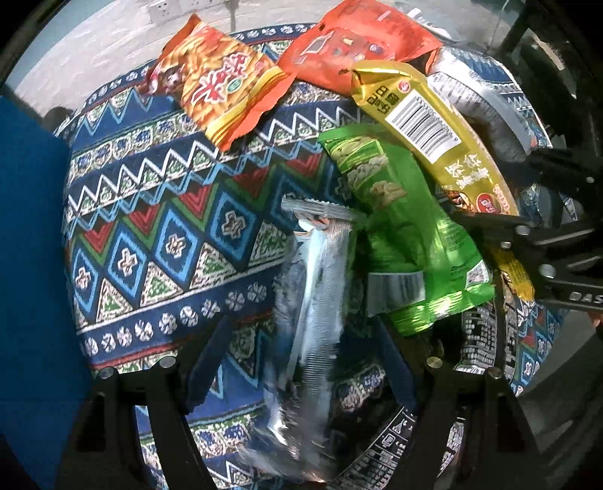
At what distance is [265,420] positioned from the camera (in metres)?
0.11

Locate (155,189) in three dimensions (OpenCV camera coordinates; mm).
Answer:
(-91, -41, 120)

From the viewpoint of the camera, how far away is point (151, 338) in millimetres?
106

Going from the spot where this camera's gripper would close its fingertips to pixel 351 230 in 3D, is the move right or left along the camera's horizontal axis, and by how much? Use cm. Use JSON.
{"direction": "right", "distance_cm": 2.5}

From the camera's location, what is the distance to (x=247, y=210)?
0.431 ft

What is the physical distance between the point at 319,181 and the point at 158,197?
102 millimetres

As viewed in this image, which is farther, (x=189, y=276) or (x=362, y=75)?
(x=189, y=276)

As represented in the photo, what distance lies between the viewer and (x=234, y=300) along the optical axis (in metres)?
0.12

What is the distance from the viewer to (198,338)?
3.28 inches

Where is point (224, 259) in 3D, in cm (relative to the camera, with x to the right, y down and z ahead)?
(-4.2, 0.3, 12.5)

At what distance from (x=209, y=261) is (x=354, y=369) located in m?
0.11

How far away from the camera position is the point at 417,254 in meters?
0.10

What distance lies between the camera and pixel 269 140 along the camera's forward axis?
0.14 meters

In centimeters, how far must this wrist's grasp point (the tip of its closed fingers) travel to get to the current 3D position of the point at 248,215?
6.4

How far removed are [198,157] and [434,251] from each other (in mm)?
145

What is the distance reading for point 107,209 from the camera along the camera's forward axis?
108mm

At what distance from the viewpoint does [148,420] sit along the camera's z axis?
91mm

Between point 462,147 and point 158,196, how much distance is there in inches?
6.65

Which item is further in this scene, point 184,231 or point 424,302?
point 184,231

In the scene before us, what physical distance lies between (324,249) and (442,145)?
0.254 ft

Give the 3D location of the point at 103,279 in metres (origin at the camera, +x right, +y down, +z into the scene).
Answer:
(-0.119, 0.015, 0.101)

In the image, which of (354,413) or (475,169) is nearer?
(475,169)

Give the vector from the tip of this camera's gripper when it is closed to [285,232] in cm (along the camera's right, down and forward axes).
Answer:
(-0.8, -4.7, 0.3)

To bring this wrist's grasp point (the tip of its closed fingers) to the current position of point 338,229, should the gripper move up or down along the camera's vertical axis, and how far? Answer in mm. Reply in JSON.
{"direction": "up", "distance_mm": 47}

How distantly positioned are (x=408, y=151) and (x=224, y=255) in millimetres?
112
